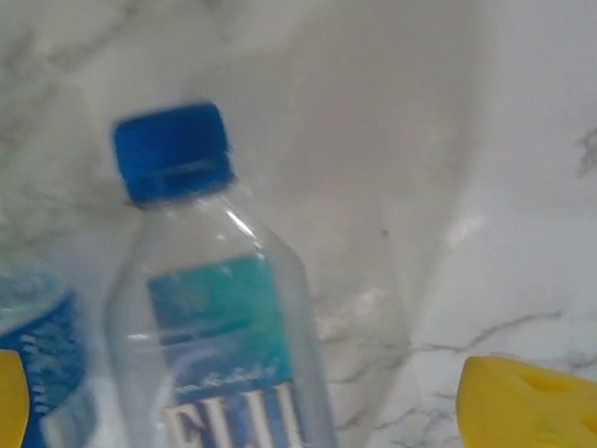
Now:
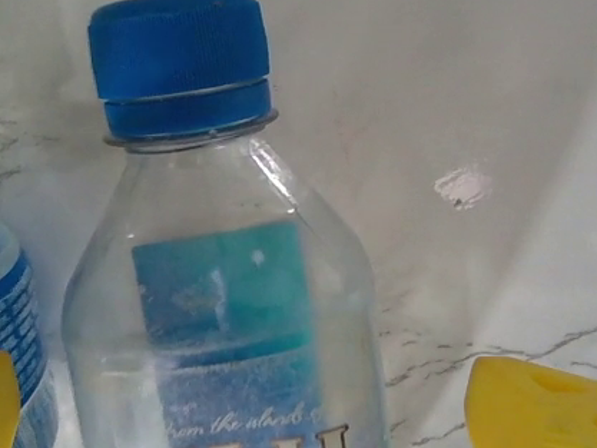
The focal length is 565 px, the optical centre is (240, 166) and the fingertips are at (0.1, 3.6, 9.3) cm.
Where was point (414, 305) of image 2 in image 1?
[361, 315]
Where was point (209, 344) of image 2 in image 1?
[200, 334]
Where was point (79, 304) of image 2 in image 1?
[114, 312]
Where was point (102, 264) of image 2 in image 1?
[127, 285]
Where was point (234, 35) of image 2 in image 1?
[204, 132]
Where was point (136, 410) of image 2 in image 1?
[154, 376]
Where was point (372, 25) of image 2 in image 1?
[304, 115]
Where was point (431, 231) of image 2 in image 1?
[366, 259]
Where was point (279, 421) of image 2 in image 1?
[246, 377]
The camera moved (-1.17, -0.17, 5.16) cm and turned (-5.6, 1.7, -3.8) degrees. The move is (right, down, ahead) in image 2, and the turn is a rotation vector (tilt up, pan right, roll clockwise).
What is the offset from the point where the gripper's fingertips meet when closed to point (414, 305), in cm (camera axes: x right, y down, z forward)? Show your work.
In image 1: (361, 315)
Lens distortion: small
Without the rotation = (361, 315) rotated by (5.6, -1.7, 3.8) degrees = (333, 263)
Disparity in x = 333 − 414 = -81 px
Pixels from centre = 333 − 240 = 93 px
Depth = (focal length × move right − pixels from centre × move ahead) ÷ disparity = (565 × (-1.17) − 93 × 5.16) ÷ (-81) = (-661.05 − 479.88) ÷ (-81) = -1140.93 ÷ (-81) = 14.1 cm
Right of the camera = (x − centre x) × depth ÷ focal length = (414 − 240) × 14.1 ÷ 565 = 4.3 cm
Down from the camera = (y − centre y) × depth ÷ focal length = (305 − 166) × 14.1 ÷ 565 = 3.5 cm
Offset = (right, down, depth) − fingertips = (4.3, 3.5, 14.1) − (0.1, 3.6, 9.3) = (4.2, -0.1, 4.8) cm
Between the fingers? no
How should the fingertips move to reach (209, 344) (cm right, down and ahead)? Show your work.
In image 1: (200, 334)
Lens distortion: small
Without the rotation = (200, 334) rotated by (5.6, -1.7, 3.8) degrees = (175, 272)
Disparity in y = 272 − 344 = -72 px
Pixels from centre = 272 − 166 = 106 px
Depth = (focal length × move down − pixels from centre × move ahead) ÷ disparity = (565 × (-0.17) − 106 × 5.16) ÷ (-72) = (-96.05 − 546.96) ÷ (-72) = -643.01 ÷ (-72) = 8.9 cm
Right of the camera = (x − centre x) × depth ÷ focal length = (209 − 240) × 8.9 ÷ 565 = -0.5 cm
Down from the camera = (y − centre y) × depth ÷ focal length = (344 − 166) × 8.9 ÷ 565 = 2.8 cm
Offset = (right, down, depth) − fingertips = (-0.5, 2.8, 8.9) − (0.1, 3.6, 9.3) = (-0.6, -0.8, -0.4) cm
Between the fingers? yes
